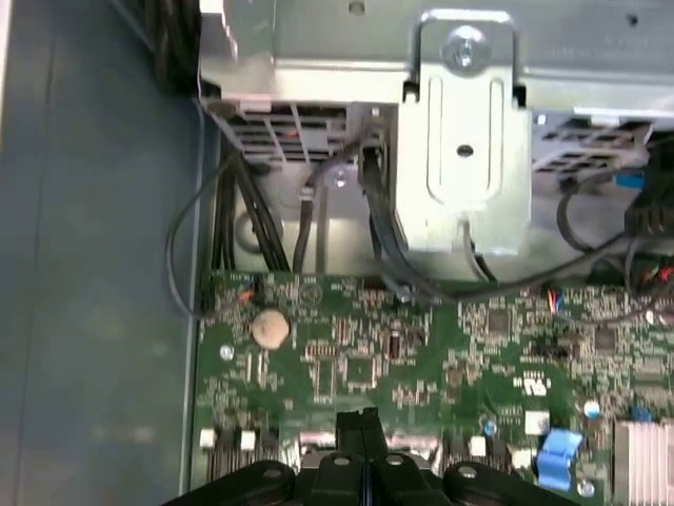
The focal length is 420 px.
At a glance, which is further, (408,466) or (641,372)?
(641,372)

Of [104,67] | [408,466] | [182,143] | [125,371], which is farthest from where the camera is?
[182,143]

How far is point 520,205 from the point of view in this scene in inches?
5.76

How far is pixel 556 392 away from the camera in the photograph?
22.3 centimetres

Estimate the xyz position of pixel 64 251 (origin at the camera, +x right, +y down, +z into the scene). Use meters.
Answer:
(-0.078, -0.002, 0.119)

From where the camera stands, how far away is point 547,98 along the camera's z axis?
0.494ft

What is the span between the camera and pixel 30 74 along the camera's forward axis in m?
0.10

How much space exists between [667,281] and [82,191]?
269 mm

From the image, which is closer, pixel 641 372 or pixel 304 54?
pixel 304 54

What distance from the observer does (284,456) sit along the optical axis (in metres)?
0.22

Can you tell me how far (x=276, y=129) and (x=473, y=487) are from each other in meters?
0.15

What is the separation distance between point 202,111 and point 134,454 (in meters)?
0.17

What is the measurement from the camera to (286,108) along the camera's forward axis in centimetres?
16.0

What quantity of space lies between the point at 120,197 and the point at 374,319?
0.14 metres

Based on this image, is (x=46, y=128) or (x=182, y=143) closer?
(x=46, y=128)

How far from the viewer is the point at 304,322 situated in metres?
0.23

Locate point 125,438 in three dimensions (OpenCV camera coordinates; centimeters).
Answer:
(-8.0, 6.9, 15.8)

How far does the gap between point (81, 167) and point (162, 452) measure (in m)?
0.14

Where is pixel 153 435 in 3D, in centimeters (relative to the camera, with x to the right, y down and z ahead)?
(-8.0, 7.8, 18.2)

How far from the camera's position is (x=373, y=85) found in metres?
0.15

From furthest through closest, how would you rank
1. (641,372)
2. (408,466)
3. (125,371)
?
(641,372) > (125,371) > (408,466)

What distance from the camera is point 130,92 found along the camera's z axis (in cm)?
15.2

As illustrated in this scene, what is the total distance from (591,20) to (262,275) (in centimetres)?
18.2
